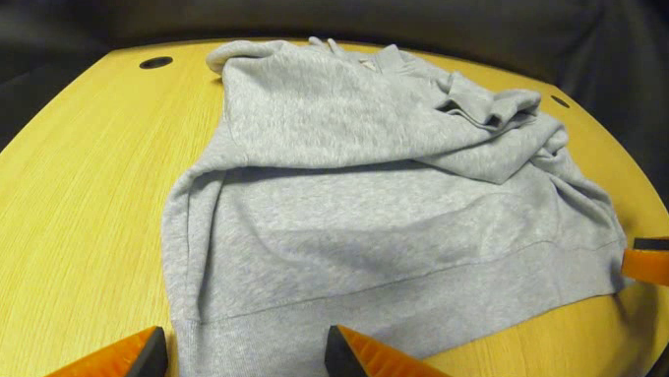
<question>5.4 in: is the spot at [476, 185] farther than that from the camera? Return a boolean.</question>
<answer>True</answer>
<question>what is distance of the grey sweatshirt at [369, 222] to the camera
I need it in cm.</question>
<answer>19 cm</answer>
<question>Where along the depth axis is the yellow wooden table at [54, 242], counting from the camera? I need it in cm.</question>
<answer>14 cm</answer>
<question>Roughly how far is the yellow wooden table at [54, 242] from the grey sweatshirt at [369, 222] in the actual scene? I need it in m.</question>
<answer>0.21 m</answer>
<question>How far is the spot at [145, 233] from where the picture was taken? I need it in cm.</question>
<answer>16 cm</answer>
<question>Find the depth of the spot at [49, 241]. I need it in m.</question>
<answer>0.14 m</answer>
